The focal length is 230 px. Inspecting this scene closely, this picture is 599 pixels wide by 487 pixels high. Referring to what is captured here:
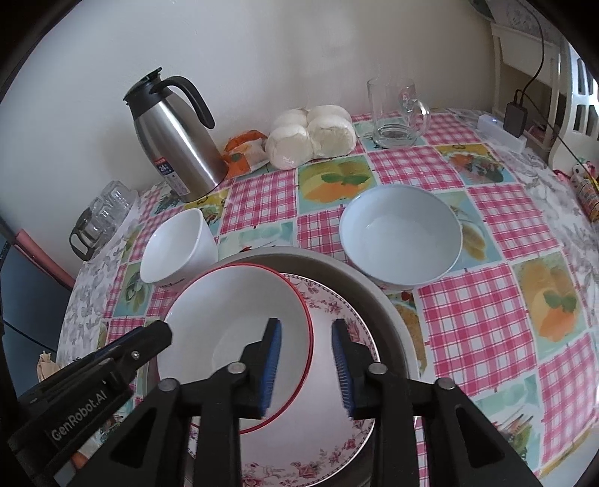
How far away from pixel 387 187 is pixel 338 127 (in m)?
0.159

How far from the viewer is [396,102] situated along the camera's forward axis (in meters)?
0.269

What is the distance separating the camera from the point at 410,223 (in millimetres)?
217

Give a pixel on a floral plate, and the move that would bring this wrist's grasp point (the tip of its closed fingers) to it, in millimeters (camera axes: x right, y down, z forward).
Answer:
(337, 442), offset (23, 90, -3)

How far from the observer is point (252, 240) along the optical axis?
1.007 feet

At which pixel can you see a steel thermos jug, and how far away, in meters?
(176, 139), 0.317 meters

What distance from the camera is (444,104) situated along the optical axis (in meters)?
0.408

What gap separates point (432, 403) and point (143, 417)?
0.320ft

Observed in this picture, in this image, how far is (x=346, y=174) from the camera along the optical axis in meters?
0.323

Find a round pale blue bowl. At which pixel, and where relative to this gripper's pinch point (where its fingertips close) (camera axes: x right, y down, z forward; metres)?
[401, 236], offset (0.097, -0.064, 0.087)

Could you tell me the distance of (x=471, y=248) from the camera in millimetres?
212

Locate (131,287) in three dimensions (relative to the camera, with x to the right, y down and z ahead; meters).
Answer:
(-0.321, 0.042, 0.340)

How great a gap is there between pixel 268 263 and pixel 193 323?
8.5 centimetres

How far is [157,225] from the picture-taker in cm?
41.8

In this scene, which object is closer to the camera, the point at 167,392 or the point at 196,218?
the point at 167,392

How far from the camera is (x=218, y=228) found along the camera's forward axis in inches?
13.47

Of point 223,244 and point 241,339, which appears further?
point 223,244

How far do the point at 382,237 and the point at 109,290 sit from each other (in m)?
0.522

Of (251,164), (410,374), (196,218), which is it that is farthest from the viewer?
(251,164)

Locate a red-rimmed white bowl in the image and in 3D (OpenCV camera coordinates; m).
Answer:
(240, 304), at (-0.051, 0.032, 0.179)

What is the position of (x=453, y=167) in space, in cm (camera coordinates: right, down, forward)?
(23.1, -14.9, 27.7)

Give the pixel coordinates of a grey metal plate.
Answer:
[399,331]

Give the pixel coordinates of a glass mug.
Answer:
[395, 112]
